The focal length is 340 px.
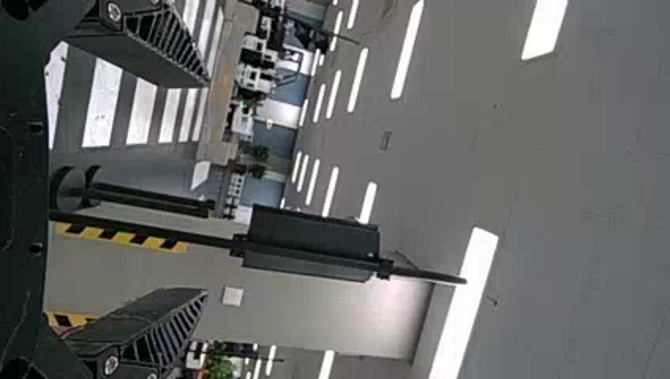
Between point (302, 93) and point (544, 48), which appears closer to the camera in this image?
point (544, 48)

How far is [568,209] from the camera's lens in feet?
5.609

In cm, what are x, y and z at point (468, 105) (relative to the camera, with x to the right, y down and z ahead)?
(106.6, -66.6, 274.1)

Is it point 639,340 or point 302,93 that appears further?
point 302,93

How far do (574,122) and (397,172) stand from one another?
210.3 cm

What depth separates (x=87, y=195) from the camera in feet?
6.943

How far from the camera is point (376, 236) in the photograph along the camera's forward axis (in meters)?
1.850

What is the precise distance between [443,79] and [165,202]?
260.7cm

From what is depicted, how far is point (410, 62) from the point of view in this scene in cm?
408.3

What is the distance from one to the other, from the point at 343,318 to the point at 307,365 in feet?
10.757

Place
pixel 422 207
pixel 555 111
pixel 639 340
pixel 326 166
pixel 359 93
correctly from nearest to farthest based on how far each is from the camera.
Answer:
pixel 639 340
pixel 555 111
pixel 422 207
pixel 359 93
pixel 326 166

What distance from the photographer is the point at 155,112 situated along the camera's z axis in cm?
336.1

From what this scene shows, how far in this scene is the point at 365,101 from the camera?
554.2 cm

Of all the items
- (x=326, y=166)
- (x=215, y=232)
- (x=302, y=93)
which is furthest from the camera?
(x=302, y=93)

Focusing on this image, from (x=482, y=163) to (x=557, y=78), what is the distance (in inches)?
27.69

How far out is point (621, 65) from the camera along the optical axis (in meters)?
1.598

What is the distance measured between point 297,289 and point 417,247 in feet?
3.925

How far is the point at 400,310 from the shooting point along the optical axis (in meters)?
2.652

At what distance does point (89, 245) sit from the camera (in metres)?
2.089

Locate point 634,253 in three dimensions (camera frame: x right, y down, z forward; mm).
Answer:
(1222, 270, 1386)

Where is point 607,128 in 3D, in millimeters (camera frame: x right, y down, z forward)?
(1285, -279, 1602)

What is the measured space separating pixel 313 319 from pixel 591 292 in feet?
5.597

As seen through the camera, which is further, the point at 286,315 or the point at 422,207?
the point at 422,207
